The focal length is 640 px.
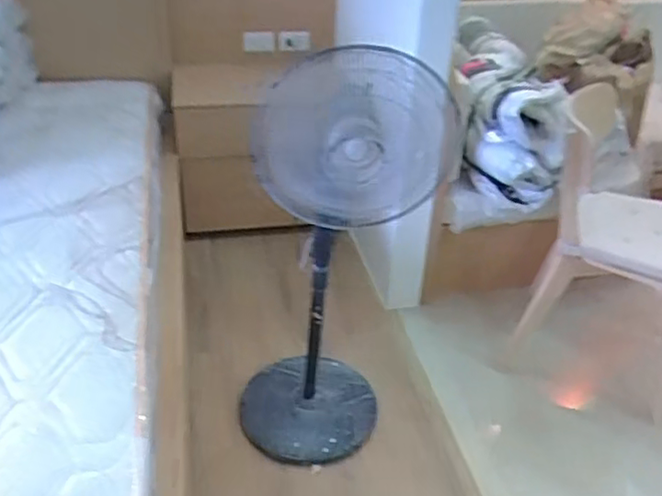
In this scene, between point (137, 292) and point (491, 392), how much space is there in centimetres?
112.2

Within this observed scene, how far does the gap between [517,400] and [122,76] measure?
1.614 m

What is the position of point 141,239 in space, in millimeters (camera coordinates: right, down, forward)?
(-439, -20, 1473)

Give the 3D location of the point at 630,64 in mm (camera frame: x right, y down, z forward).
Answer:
(935, -573, 1983)

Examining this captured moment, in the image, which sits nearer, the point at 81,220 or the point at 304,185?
the point at 304,185

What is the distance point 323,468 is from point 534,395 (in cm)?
74.2

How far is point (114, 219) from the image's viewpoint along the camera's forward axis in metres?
1.487

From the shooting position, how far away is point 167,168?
81.97 inches

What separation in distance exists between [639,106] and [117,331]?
1734mm

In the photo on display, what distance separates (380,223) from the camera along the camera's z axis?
1412mm

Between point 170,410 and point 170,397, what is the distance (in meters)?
0.028

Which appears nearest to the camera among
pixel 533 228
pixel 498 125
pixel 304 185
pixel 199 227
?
pixel 304 185

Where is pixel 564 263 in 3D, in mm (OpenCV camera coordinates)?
(614, 40, 1667)

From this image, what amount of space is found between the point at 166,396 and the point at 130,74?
118.2 cm

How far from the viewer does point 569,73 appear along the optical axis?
1.963 m

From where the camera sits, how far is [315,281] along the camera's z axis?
1517 millimetres

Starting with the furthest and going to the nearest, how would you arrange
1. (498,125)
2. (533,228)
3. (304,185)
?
1. (533,228)
2. (498,125)
3. (304,185)

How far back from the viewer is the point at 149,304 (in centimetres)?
136.1

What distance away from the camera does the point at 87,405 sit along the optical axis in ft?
3.475

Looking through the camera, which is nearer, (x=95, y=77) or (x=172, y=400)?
(x=172, y=400)

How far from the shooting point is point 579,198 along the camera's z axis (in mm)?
1738

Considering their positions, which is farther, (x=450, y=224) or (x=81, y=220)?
(x=450, y=224)

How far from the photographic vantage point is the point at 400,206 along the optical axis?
135.4cm
